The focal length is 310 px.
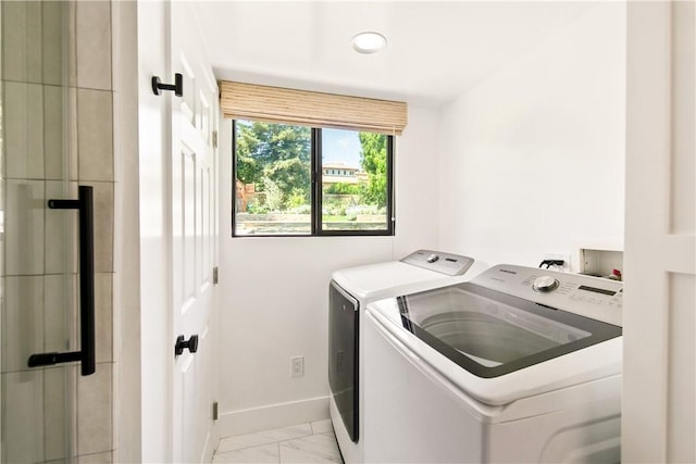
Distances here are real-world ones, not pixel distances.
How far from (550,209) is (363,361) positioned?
1.15m

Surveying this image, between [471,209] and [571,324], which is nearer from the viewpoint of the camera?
[571,324]

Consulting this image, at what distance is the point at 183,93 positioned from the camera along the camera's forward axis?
103 centimetres

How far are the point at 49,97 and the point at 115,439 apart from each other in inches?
30.1

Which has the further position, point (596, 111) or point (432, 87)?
point (432, 87)

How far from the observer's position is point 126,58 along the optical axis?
705 millimetres

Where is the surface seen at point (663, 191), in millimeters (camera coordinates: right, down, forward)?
(500, -64, 482)

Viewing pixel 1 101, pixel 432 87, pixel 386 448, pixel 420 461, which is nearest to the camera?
pixel 1 101

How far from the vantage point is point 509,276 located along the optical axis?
4.11ft

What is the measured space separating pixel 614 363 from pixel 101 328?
1139 millimetres

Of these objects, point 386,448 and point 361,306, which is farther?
point 361,306

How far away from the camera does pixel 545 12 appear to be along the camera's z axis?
1.26 meters

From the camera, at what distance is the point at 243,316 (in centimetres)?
199

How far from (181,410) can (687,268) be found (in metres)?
1.35

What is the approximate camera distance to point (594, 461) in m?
0.65

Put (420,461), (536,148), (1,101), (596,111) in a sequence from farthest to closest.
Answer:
(536,148) → (596,111) → (420,461) → (1,101)

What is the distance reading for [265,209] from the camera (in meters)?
2.09

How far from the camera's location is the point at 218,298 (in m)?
1.87

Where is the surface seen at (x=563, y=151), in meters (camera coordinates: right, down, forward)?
(1.00, -0.37, 1.42)

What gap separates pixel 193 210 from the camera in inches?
48.3

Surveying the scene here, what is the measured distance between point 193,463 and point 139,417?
2.36 ft

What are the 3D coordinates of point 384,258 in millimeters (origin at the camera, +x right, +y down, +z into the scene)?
(268, 192, 2242)

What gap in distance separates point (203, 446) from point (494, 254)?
187cm
